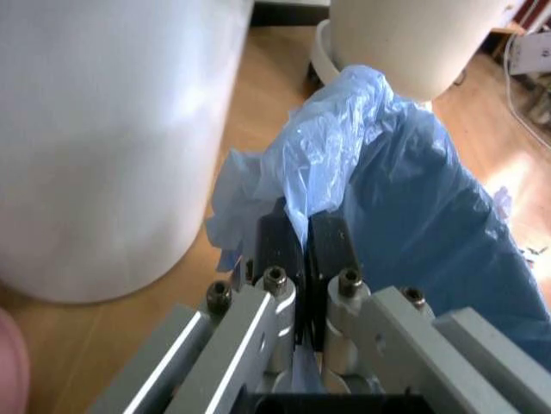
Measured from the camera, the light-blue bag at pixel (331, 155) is 14 centimetres away.
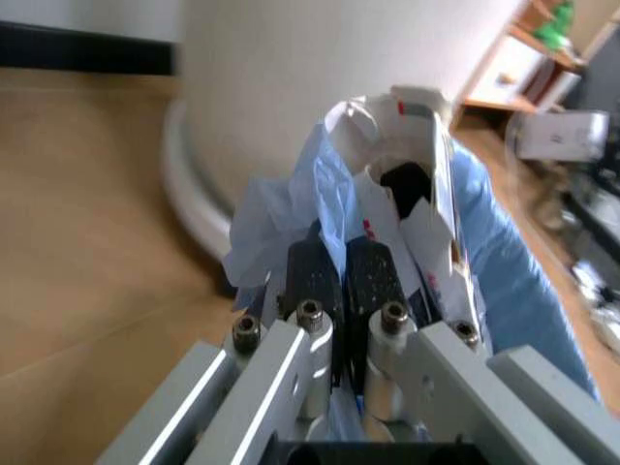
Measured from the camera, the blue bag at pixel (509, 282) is 22 centimetres away.
